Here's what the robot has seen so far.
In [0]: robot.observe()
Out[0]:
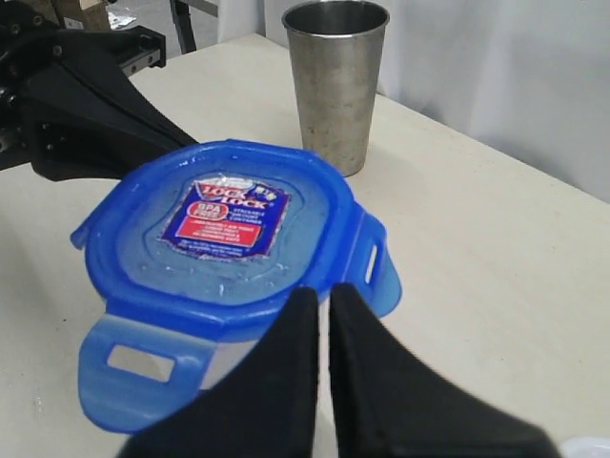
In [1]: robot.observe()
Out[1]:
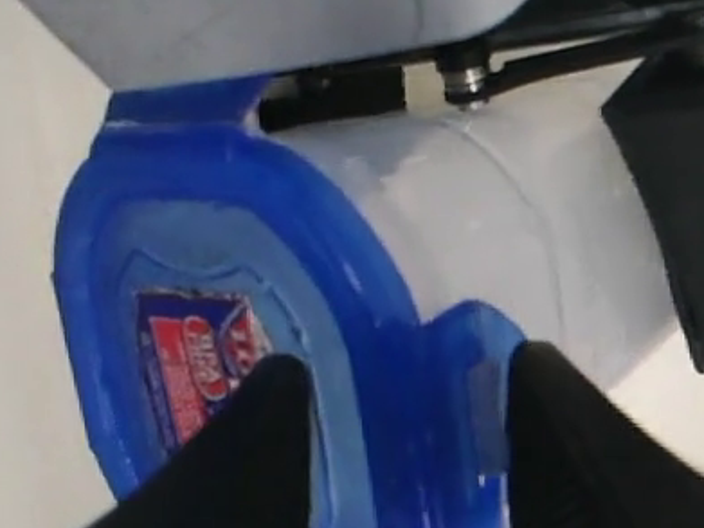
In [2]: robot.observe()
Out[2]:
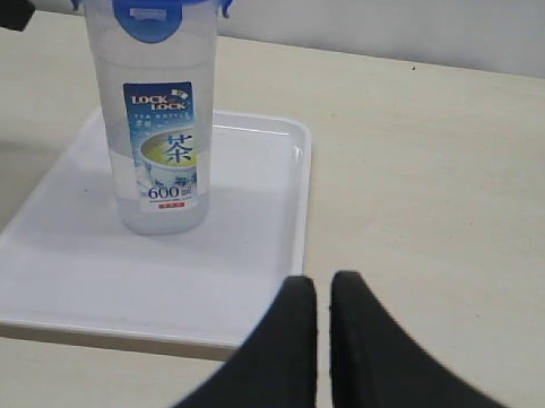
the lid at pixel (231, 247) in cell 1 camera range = 12.2 cm
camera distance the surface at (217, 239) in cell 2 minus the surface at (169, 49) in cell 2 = 11.0 cm
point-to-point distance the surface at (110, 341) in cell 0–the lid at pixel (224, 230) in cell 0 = 4.7 cm
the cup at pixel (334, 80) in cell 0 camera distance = 39.5 cm
